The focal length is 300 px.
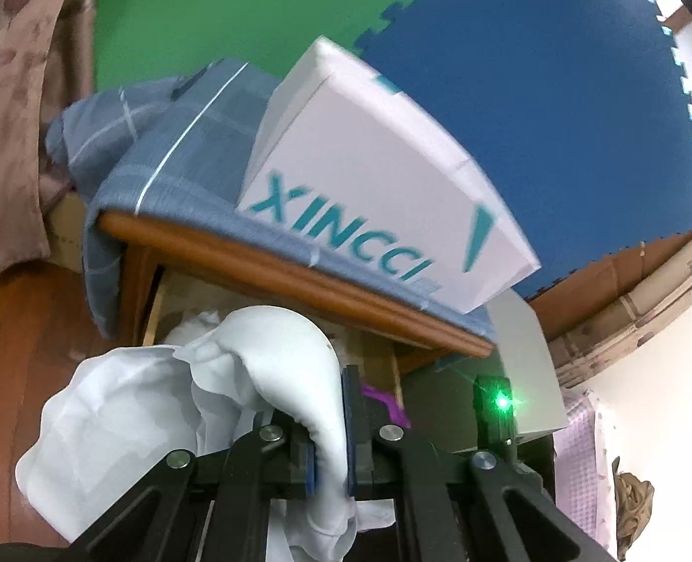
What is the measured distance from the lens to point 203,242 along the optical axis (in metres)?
0.184

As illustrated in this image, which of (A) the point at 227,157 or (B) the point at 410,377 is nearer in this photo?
(A) the point at 227,157

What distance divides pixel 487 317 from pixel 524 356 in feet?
0.853

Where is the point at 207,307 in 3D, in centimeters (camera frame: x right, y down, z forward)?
(-18.9, 3.5, 38.2)

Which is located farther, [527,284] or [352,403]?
[527,284]

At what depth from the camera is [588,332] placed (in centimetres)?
117.6

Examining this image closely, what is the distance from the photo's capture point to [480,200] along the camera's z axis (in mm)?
208

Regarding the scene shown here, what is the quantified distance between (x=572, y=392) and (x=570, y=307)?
15.94 inches

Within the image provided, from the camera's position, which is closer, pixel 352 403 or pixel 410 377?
pixel 352 403

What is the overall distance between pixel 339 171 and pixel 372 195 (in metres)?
0.030

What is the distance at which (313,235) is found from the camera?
0.230 meters

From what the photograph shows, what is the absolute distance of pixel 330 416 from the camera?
79mm

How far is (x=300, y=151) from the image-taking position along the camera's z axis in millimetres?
172

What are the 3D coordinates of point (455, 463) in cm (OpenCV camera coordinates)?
(2.9, 4.7, 6.5)

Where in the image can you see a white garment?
(148, 424)

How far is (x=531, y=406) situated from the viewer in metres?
0.472

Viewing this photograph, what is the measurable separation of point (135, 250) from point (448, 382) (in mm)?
544

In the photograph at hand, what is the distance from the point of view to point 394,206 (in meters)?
0.212
